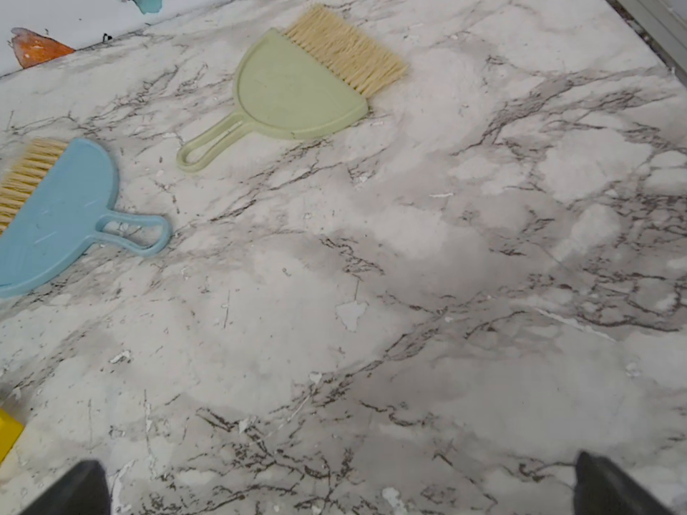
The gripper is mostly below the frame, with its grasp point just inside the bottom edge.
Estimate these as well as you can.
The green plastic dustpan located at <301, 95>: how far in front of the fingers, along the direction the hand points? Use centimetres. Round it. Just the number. 27
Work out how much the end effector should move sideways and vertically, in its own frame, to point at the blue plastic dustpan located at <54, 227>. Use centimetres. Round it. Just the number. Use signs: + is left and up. (18, -6)
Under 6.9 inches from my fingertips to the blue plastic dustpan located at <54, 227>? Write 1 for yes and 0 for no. 0
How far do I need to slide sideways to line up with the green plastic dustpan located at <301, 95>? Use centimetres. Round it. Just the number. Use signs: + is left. 2
